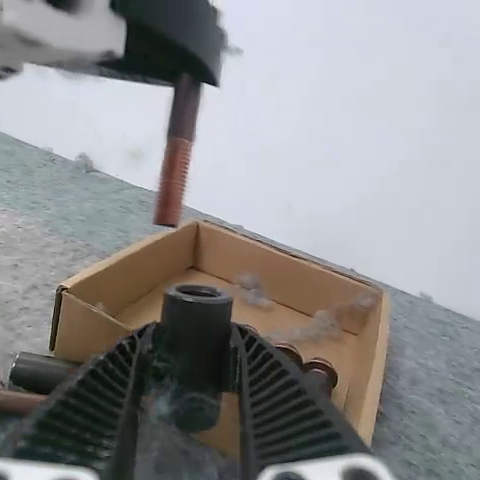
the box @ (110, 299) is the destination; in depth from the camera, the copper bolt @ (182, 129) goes farther
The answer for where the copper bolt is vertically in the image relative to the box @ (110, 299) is up.
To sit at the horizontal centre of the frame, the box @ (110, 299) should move right.
